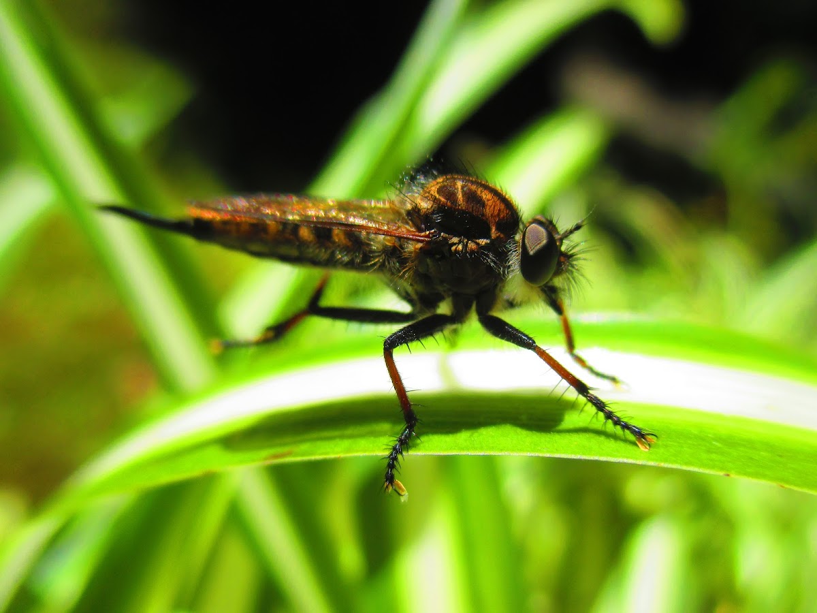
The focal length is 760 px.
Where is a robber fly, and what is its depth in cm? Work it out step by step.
Position in the image: (412, 260)
Edges: (102, 207), (653, 436)
Size in pixels = √((653 − 102)² + (436 − 207)²) = 597 px
True size ≈ 2.5 cm
Depth = focal length × true size / size in pixels = 760 × 2.5 / 597 = 3.2 cm
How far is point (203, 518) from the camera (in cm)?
3.3
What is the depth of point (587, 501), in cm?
4.0
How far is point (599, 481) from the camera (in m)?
0.041
